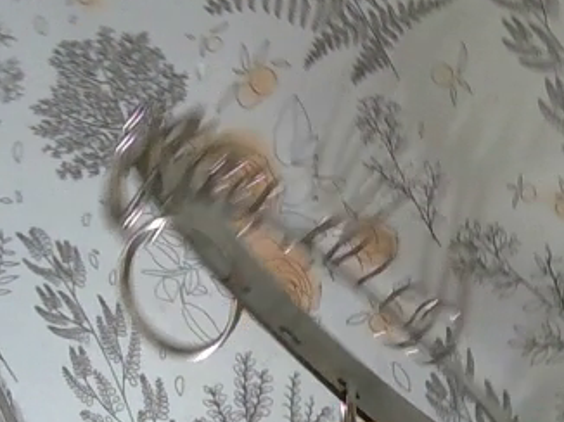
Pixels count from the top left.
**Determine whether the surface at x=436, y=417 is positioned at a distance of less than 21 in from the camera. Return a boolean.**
true

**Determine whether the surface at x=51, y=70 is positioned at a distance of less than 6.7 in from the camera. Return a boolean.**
false

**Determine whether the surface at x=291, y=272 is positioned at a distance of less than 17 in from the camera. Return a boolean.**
true

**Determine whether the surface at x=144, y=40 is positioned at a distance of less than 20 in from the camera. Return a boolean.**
true

